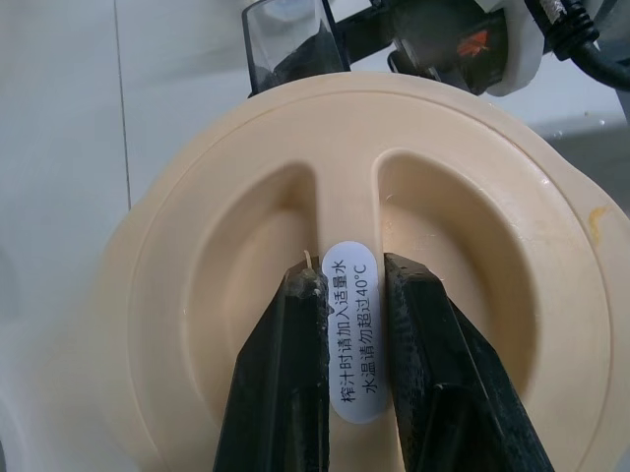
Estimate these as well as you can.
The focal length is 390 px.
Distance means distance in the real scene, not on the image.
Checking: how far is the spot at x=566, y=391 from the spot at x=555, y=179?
5.2 cm
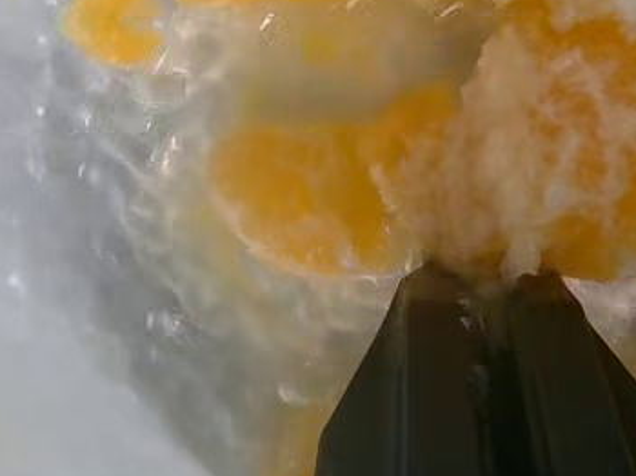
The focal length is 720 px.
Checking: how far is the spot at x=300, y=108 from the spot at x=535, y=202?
3.4 cm
